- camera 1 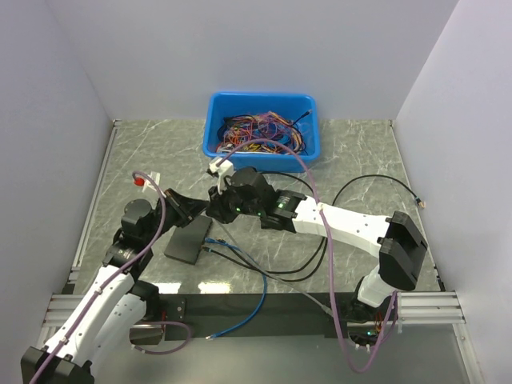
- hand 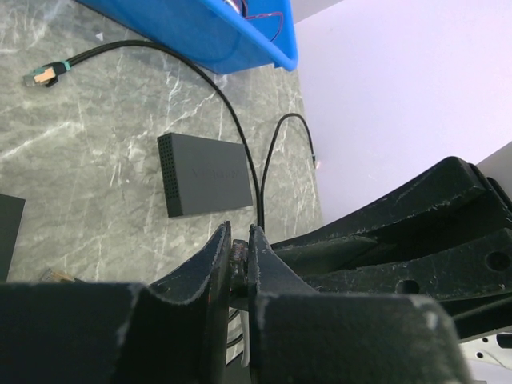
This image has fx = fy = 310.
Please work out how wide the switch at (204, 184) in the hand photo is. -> 99 mm
